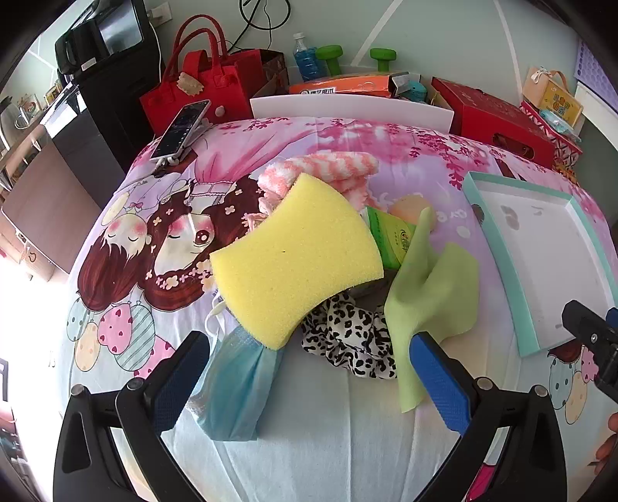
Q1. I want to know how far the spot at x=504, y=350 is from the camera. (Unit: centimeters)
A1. It's 15.6 cm away.

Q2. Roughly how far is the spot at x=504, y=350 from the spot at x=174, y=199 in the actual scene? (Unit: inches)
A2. Looks like 16.9 in.

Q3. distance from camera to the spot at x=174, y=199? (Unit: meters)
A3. 0.285 m from the camera.

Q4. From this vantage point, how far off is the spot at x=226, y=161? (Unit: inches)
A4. Its depth is about 12.8 in.

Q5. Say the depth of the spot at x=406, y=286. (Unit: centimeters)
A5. 15.2 cm, roughly.

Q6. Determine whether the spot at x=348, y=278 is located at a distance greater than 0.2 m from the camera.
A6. no

